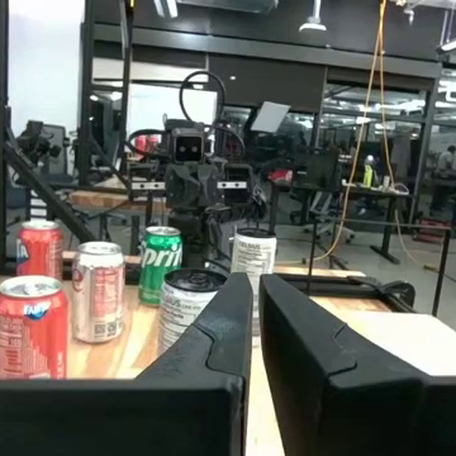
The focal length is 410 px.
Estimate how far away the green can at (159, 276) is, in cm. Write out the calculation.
Real size: about 13.5 cm
Opposite edges: (157, 304), (165, 227)
Size in the image = sqrt((165 - 157)^2 + (304 - 227)^2) = 77 px
Depth = focal length * real size / size in the image = 410 * 13.5 / 77 = 71.9 cm
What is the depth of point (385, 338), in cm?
54.2
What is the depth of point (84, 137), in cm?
292.0
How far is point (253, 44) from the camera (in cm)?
414.7
